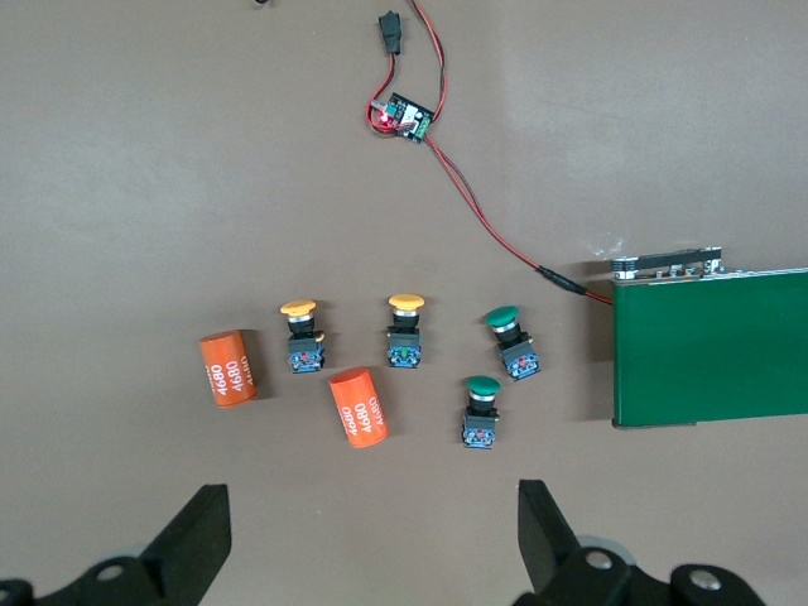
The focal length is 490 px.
The Euclidean distance from the gripper fingertips to the green button at x=498, y=318 is 39.2 centimeters.
The Euclidean distance from the gripper fingertips to the orange cylinder at x=229, y=373 is 42.2 centimeters.
The Euclidean distance from the gripper fingertips to the yellow button at x=402, y=302 is 37.7 centimeters.
